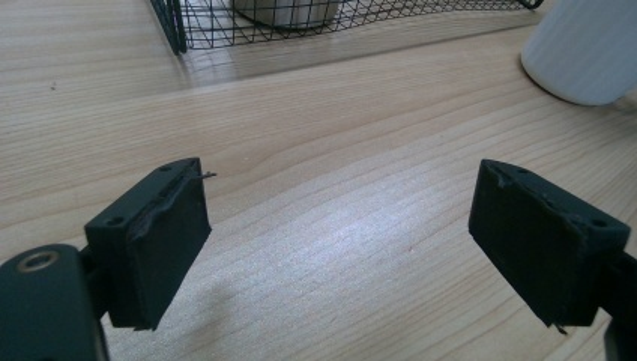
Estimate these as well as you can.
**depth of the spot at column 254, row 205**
Approx. 6.0 inches.

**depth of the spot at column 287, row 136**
Approx. 7.1 inches.

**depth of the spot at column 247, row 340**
Approx. 4.8 inches.

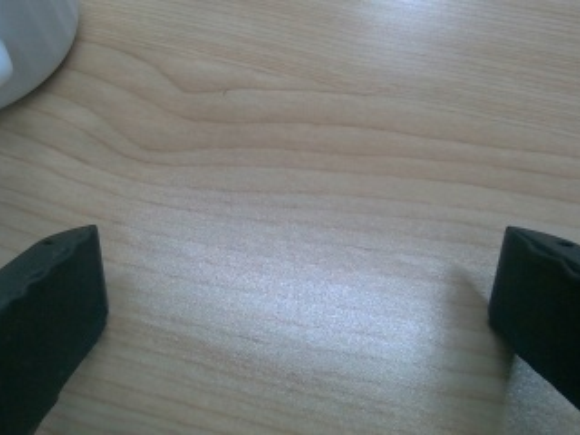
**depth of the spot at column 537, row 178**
Approx. 4.7 inches.

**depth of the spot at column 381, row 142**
Approx. 4.8 inches.

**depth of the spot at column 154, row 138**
Approx. 4.6 inches.

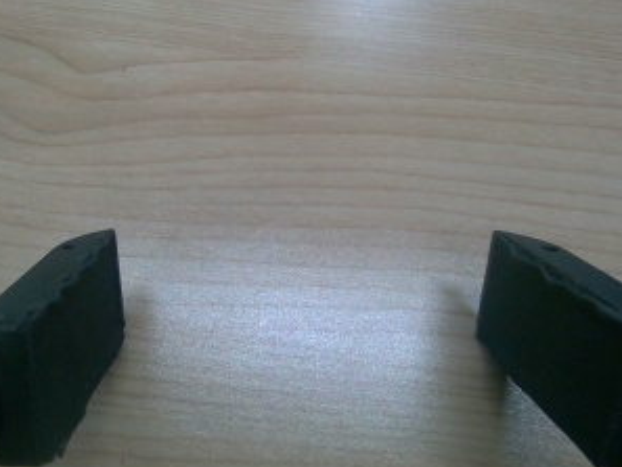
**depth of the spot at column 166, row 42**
Approx. 5.6 inches.

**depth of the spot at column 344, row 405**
Approx. 3.9 inches.

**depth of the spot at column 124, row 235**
Approx. 4.4 inches.

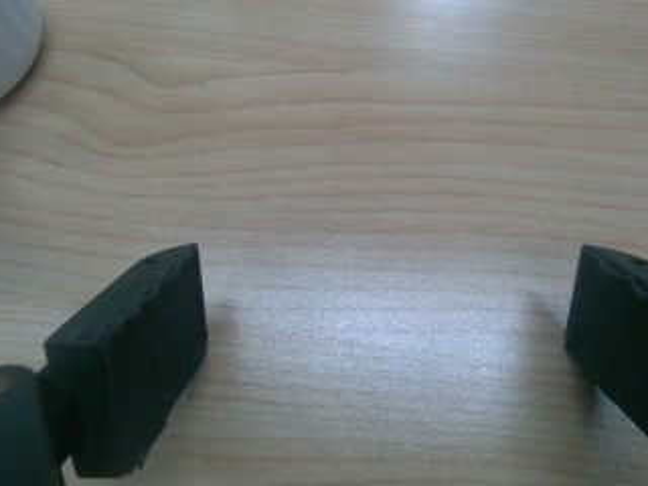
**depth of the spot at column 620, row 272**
Approx. 2.8 inches.

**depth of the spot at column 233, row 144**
Approx. 5.2 inches.

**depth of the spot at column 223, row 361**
Approx. 4.0 inches.

